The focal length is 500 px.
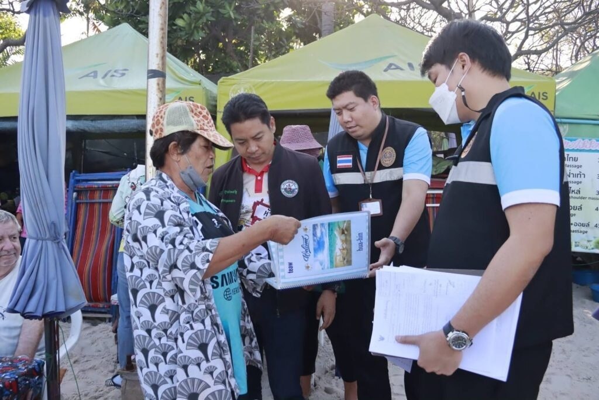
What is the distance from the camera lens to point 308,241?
216 centimetres

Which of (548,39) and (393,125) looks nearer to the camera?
(393,125)

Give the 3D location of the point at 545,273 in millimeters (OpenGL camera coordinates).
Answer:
(701, -210, -1425)

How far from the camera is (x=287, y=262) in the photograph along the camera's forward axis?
2.13m

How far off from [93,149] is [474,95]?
7646 mm

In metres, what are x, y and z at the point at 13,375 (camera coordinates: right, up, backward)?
(-1.44, -0.88, -2.51)

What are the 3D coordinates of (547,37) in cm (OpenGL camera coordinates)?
(591, 386, -1191)

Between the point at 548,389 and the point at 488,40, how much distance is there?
131 inches

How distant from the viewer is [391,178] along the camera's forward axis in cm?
277

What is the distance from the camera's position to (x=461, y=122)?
165 cm

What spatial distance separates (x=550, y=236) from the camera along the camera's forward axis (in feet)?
4.15

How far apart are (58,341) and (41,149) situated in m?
1.05

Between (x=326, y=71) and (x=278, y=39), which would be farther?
(x=278, y=39)

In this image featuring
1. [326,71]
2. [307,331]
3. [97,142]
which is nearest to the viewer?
[307,331]

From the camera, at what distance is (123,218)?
4.55m

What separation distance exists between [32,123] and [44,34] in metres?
0.50

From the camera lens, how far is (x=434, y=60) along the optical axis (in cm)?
161

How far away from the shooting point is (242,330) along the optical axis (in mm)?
2238

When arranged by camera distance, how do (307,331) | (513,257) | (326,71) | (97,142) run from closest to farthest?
(513,257) → (307,331) → (326,71) → (97,142)

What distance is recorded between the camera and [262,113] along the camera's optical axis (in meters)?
2.56

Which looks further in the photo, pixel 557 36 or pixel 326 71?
pixel 557 36

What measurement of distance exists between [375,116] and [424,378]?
1.57m

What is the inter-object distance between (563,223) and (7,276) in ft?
9.80
